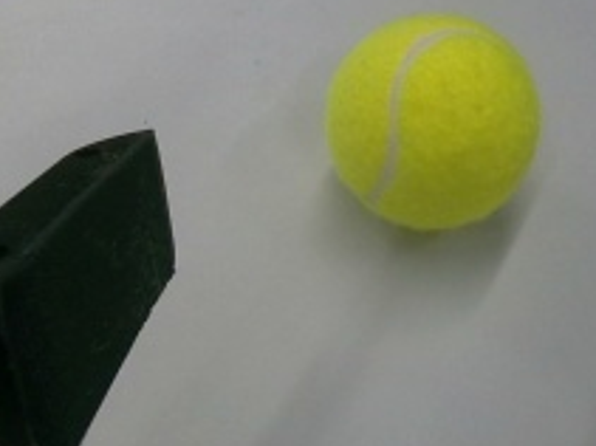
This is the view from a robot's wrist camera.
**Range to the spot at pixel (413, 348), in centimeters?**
about 18.6cm

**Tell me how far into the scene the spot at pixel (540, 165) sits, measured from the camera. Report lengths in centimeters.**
about 22.4cm

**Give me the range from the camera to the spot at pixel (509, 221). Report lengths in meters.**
about 0.211m

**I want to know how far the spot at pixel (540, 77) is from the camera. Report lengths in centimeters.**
about 25.0cm

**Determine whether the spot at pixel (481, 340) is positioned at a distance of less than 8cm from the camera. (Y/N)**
N

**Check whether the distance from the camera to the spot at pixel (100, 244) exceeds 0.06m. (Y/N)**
Y

